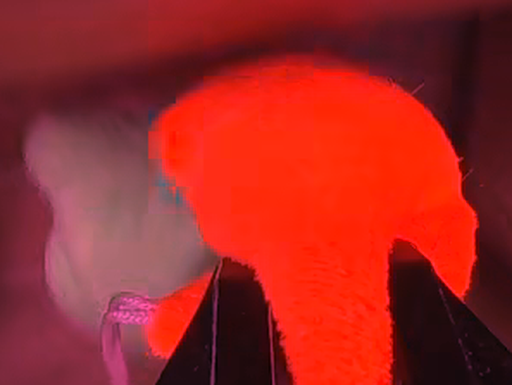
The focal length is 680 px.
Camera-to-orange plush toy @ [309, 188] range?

8.2 cm

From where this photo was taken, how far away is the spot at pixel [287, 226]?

8.0 cm

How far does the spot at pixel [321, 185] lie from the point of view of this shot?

8.3 cm

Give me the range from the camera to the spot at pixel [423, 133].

9.5 cm

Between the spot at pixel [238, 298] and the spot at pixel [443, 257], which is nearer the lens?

The spot at pixel [238, 298]

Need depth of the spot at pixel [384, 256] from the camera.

7.9 cm

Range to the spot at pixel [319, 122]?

8.7 cm

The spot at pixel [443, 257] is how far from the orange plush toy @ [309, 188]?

2.7 cm

